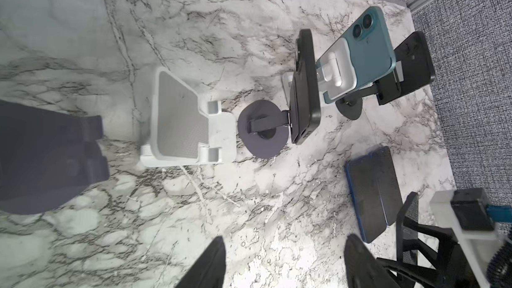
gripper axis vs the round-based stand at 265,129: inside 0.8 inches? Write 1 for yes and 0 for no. 0
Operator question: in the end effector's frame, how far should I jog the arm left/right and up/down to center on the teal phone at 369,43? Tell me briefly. Move the gripper 4.0 inches right and 2.4 inches up.
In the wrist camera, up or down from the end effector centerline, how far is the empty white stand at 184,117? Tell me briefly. Shift 0.6 inches up to line up.
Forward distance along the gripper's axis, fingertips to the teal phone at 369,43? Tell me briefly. Roughly 7.5 inches.
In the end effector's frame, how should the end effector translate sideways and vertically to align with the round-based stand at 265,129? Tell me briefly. Go 0.9 inches left and 1.6 inches down.
